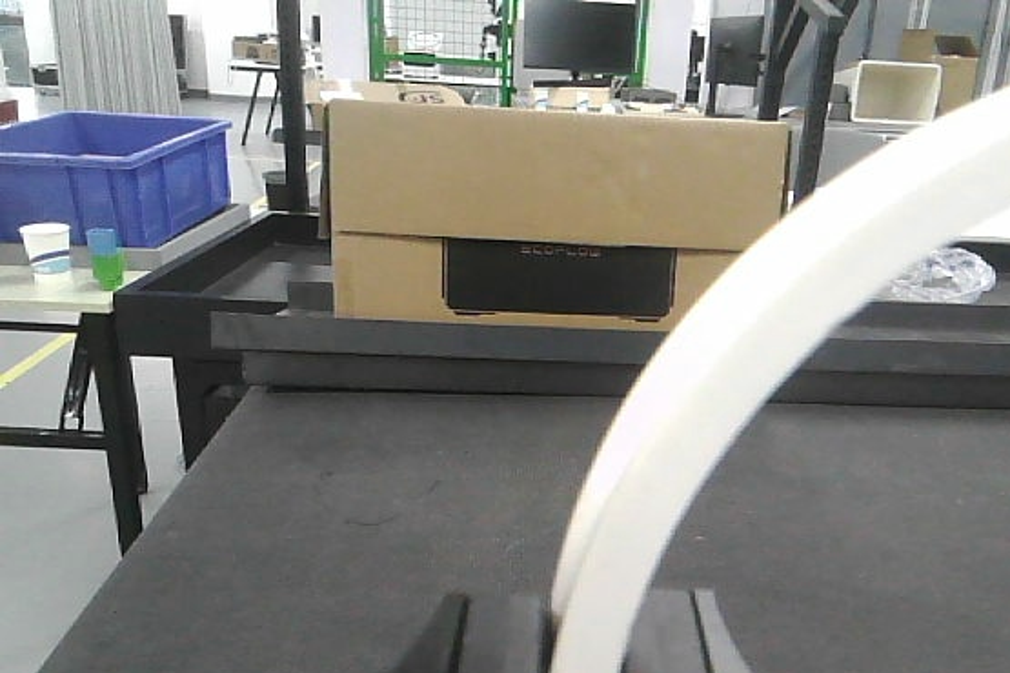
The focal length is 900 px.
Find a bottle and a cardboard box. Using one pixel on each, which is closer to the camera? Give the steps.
Bottle: at (106, 259), depth ≈ 132.1 cm
Cardboard box: at (492, 217), depth ≈ 90.9 cm
Comparison: 90.9 < 132.1
Closer to the camera: cardboard box
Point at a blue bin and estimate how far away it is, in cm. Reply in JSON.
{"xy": [142, 177], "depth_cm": 137.2}
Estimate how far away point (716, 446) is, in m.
0.084
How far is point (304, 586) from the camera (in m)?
0.628
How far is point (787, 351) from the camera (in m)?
0.083
